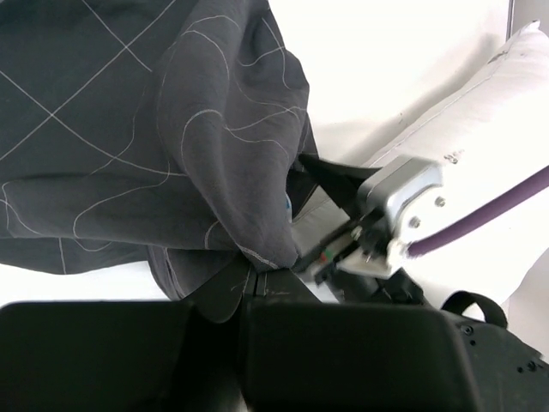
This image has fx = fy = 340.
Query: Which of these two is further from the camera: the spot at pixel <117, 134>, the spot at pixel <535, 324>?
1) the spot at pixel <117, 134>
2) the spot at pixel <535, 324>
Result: 2) the spot at pixel <535, 324>
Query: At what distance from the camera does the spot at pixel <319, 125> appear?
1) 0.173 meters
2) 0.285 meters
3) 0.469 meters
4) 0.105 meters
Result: 3) 0.469 meters
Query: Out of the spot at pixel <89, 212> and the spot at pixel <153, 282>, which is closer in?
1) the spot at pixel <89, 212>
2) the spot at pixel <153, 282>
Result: 1) the spot at pixel <89, 212>
